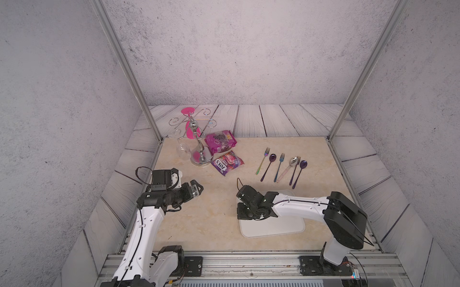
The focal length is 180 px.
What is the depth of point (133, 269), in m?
0.40
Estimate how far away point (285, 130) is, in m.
1.24
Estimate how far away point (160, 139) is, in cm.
125.8
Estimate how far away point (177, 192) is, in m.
0.67
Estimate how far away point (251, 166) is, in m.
1.09
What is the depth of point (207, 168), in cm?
108.3
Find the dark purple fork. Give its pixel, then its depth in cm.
(298, 158), 111.0 cm
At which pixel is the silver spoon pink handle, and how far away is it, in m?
(293, 162), 1.083 m
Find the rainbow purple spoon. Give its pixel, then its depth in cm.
(272, 158), 110.9 cm
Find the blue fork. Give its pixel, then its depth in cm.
(282, 157), 112.6 cm
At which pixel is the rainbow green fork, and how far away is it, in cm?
(266, 154), 114.5 cm
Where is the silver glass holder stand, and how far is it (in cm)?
(201, 155), 111.9 cm
